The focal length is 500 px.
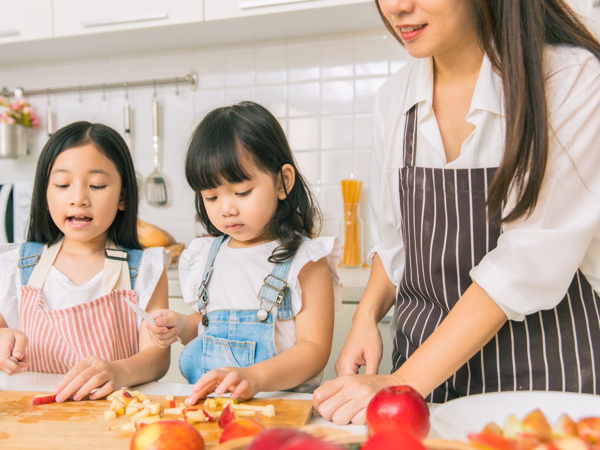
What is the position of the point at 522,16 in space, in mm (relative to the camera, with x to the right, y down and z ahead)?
(273, -256, 621)

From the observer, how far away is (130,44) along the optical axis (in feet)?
6.62

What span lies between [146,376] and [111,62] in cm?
171

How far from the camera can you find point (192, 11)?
1739mm

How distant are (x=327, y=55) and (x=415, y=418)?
5.67 ft

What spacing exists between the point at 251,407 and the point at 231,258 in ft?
1.55

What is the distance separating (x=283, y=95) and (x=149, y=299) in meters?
1.19

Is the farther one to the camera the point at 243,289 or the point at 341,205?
the point at 341,205

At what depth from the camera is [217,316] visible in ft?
3.30

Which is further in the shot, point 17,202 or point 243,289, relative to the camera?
point 17,202

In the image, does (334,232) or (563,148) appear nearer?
(563,148)

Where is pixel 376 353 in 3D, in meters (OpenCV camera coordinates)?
(0.12, 0.20, 0.80)

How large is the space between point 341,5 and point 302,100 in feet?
1.48

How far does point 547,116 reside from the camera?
2.02ft

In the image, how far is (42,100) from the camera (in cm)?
225

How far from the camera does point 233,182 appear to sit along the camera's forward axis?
0.94m

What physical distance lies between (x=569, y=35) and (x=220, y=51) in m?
1.62

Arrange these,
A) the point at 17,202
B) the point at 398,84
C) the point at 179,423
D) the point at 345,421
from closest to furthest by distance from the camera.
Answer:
the point at 179,423 → the point at 345,421 → the point at 398,84 → the point at 17,202

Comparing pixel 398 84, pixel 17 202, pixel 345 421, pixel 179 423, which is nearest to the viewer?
pixel 179 423

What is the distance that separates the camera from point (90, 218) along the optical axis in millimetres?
1050

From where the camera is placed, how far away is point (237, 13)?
171 centimetres

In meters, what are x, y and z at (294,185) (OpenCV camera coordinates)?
(-0.01, -0.09, 1.10)

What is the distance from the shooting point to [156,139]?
2.13m
